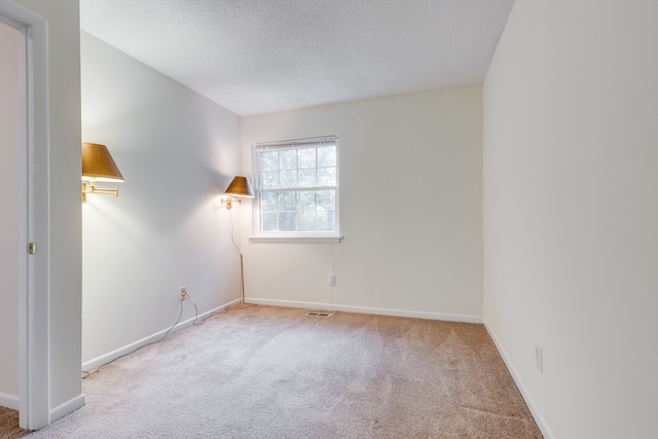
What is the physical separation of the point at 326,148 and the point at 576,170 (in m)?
2.77

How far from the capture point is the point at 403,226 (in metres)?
3.30

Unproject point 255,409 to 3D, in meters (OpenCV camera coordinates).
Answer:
(-0.41, 1.07, 1.69)

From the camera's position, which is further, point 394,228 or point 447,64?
point 394,228

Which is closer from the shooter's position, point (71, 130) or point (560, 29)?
point (560, 29)

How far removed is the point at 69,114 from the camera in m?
1.70

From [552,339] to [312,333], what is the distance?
1.96m

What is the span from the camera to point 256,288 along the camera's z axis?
3.87m

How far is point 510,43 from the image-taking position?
2.04 meters

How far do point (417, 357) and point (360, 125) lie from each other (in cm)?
244

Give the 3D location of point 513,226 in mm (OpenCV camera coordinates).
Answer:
(1214, 47, 1988)

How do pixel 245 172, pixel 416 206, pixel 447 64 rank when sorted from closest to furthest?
1. pixel 447 64
2. pixel 416 206
3. pixel 245 172

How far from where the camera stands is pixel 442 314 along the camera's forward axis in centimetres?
317

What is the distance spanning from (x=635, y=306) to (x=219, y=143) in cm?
363

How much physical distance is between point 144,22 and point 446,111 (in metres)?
2.73

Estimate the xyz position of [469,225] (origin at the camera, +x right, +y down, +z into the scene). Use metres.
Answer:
(1.44, 0.06, 3.10)

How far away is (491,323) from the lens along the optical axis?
2.69 m

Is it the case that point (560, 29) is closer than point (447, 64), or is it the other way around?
point (560, 29)

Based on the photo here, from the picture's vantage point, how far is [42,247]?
1563mm

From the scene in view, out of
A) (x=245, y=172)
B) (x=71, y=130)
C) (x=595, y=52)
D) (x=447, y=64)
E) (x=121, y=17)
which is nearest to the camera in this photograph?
(x=595, y=52)

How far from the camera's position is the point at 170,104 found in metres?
2.89

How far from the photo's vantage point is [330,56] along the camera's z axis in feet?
8.25

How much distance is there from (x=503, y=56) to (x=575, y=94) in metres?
1.36
